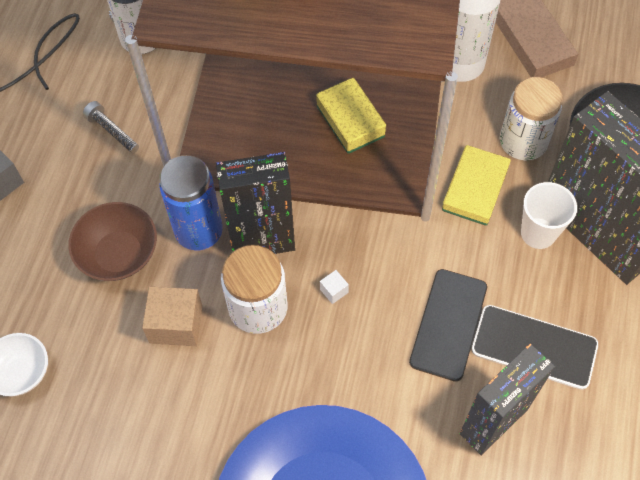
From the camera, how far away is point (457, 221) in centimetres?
130.2

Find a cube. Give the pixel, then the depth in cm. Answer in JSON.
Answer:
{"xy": [334, 286], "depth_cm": 122.9}

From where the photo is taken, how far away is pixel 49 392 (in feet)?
3.924

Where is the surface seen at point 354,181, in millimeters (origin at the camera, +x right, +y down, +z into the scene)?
(49, -82, 1321)

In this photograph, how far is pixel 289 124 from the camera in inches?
53.78

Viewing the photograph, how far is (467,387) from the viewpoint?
119.3 centimetres

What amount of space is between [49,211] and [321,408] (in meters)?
0.480

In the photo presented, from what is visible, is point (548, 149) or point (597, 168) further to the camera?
point (548, 149)

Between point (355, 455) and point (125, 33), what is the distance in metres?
0.705

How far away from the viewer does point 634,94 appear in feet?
4.442

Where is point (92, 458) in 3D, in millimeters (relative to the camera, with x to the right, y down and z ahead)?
(-280, 269, 1157)

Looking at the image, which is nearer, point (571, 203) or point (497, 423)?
point (497, 423)

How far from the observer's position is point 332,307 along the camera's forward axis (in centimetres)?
124.5

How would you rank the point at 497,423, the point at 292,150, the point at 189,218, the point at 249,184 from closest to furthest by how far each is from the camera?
1. the point at 497,423
2. the point at 249,184
3. the point at 189,218
4. the point at 292,150

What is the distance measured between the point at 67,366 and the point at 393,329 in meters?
0.425

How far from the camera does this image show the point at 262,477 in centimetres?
113.7

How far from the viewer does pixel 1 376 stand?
1201mm

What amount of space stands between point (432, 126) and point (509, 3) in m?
0.249
